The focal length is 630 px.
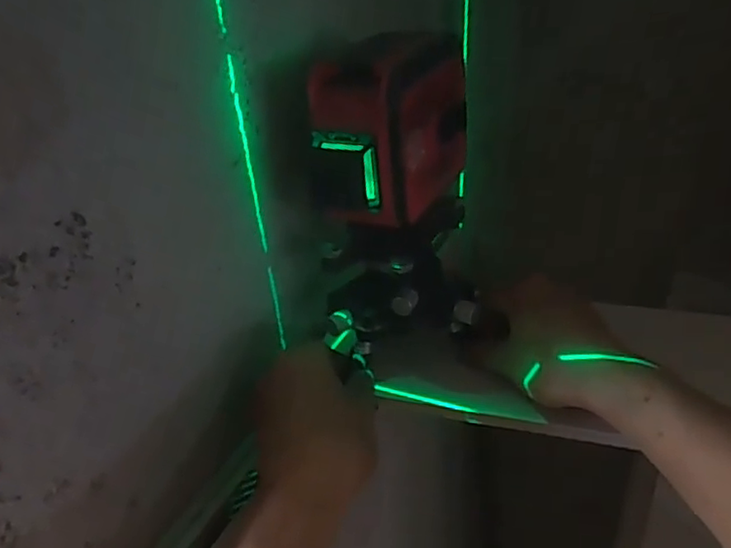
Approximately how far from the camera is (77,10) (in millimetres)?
270

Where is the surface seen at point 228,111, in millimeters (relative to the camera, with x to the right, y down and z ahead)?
(-81, -96, 372)

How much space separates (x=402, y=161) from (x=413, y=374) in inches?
6.60

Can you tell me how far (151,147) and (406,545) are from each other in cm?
47.3

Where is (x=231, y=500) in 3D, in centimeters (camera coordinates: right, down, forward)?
(-8.6, 14.5, 40.4)

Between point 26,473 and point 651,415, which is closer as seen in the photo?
point 26,473

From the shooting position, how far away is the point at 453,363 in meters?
0.456

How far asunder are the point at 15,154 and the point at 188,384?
170 mm

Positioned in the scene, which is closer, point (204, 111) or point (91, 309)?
point (91, 309)

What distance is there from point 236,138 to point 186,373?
0.474ft

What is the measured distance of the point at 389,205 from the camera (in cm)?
37.8

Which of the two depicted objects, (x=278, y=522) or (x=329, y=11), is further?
(x=329, y=11)

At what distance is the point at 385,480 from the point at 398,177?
1.029ft

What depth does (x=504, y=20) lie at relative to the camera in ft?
1.990

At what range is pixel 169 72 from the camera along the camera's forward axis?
325mm

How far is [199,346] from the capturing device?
381mm

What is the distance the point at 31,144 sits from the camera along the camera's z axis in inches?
10.41

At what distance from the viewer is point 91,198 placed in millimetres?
295

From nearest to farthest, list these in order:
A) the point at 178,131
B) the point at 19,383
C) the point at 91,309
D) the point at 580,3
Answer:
the point at 19,383
the point at 91,309
the point at 178,131
the point at 580,3

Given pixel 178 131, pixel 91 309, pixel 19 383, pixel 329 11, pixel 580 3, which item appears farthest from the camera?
pixel 580 3

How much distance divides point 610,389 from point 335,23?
1.027 ft

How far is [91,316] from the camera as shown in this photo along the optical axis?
30.5 centimetres

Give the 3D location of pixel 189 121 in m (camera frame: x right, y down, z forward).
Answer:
(-0.096, -0.083, 0.344)
